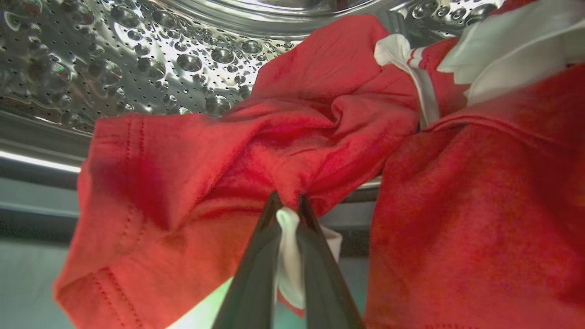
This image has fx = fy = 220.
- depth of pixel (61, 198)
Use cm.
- Close to 8.0cm.
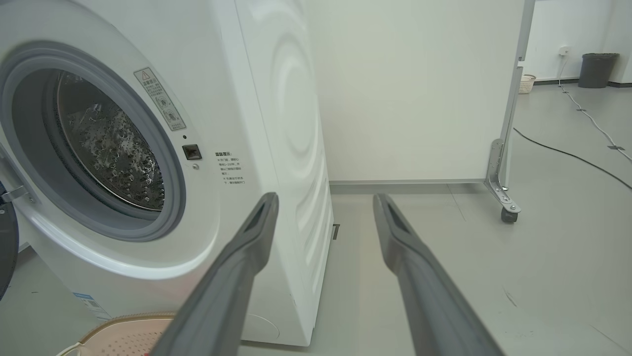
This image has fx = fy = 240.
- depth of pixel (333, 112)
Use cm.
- Close to 86.3cm.
